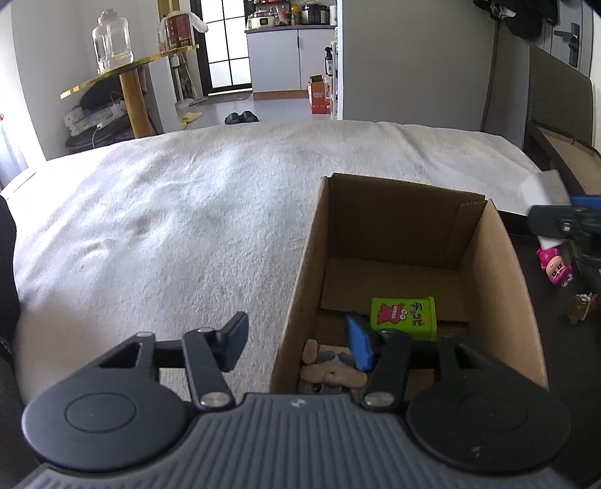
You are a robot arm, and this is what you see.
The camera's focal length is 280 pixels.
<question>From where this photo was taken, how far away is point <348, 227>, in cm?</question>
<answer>Around 25.2 centimeters</answer>
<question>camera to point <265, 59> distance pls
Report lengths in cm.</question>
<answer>Around 215.9 centimeters</answer>
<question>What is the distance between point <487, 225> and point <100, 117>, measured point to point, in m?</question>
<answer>Around 1.631 meters</answer>
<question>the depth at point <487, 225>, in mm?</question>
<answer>Around 194 millimeters</answer>
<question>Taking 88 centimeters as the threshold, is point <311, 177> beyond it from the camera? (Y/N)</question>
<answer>N</answer>
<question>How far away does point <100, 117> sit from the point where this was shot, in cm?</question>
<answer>Around 108.1 centimeters</answer>
